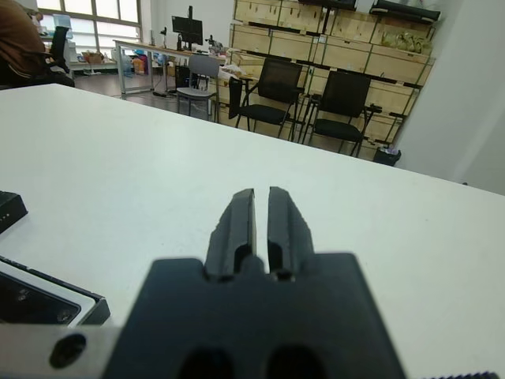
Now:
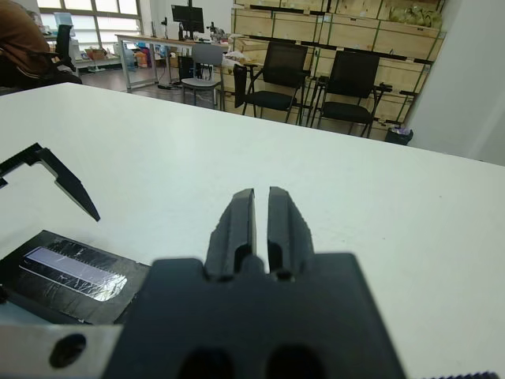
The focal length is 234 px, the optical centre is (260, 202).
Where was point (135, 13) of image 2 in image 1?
[135, 20]
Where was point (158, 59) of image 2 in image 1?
[156, 67]
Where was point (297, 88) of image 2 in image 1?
[291, 103]
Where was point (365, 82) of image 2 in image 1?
[356, 102]
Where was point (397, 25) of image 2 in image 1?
[388, 50]
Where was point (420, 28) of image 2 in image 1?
[410, 53]
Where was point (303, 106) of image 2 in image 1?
[296, 121]
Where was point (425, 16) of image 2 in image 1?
[416, 43]
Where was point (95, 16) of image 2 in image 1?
[95, 20]
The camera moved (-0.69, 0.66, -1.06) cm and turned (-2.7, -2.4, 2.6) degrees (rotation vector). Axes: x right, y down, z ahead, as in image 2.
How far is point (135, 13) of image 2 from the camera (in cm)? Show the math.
Same point in image 1: (135, 20)
Lens distortion: small
Without the rotation = (135, 20) rotated by (2.7, 2.4, -2.6) degrees = (134, 12)
Parallax in x = 134 - 135 = -1 px, too small to triangulate
Depth: about 438.6 cm
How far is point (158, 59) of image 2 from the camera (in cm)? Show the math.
Same point in image 1: (156, 67)
Lens distortion: small
Without the rotation = (156, 67) rotated by (2.7, 2.4, -2.6) degrees = (159, 59)
Parallax in x = 159 - 158 = 1 px, too small to triangulate
Depth: about 463.6 cm
